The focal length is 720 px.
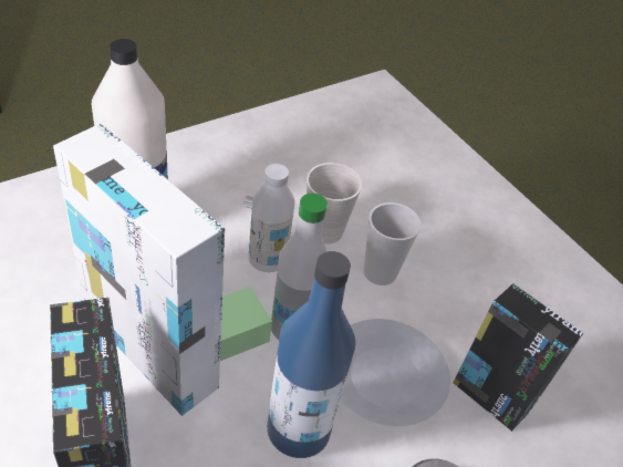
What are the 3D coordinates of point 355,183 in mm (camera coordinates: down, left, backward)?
(-71, -62, -1025)

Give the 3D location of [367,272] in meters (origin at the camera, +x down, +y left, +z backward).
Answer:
(0.055, -0.078, -1.013)

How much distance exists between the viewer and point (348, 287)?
3.313 ft

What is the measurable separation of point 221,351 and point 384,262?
25.1 centimetres

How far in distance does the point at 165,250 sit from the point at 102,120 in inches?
10.77

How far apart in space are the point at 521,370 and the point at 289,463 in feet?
0.924

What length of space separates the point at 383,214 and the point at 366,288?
0.107m

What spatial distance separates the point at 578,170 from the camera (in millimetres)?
2621

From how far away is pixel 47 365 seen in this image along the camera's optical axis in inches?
34.14

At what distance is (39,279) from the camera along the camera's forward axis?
0.955 metres

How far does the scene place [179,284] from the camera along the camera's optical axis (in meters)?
0.666

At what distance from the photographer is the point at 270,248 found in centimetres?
97.4

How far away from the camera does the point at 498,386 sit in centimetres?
86.2

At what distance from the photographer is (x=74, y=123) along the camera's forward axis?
8.202 ft

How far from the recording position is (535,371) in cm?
80.6

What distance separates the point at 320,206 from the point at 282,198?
14.8 centimetres

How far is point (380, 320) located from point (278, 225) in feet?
0.599

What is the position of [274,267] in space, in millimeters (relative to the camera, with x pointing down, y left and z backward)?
(47, 51, -1006)
